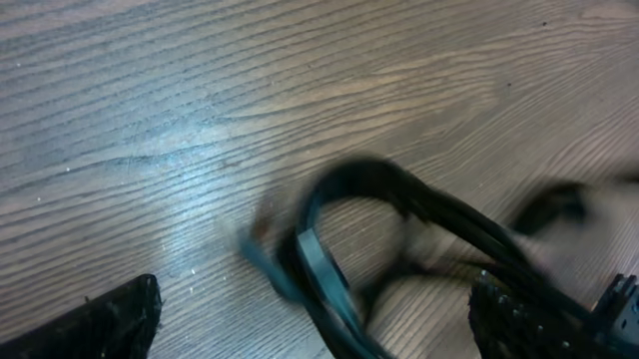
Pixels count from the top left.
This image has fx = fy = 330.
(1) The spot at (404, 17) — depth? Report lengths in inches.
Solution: about 12.2 in
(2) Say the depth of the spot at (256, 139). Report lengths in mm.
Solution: about 224 mm
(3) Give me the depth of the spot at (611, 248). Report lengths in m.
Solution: about 0.458 m
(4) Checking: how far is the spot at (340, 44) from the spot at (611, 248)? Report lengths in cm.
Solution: about 48.9 cm
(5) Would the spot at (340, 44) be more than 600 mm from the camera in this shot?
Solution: no
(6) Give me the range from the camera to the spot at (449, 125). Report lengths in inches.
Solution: about 12.7 in
